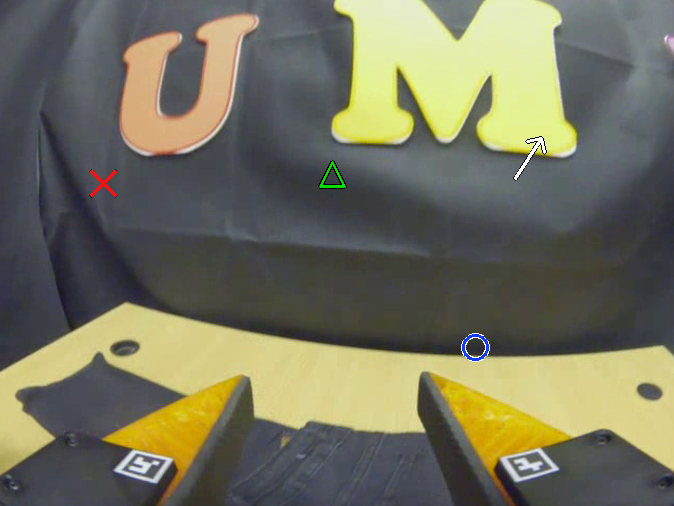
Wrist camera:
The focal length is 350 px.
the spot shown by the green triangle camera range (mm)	478
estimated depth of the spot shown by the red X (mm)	551
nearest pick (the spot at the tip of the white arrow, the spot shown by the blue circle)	spot at the tip of the white arrow
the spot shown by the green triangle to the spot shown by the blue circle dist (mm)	406
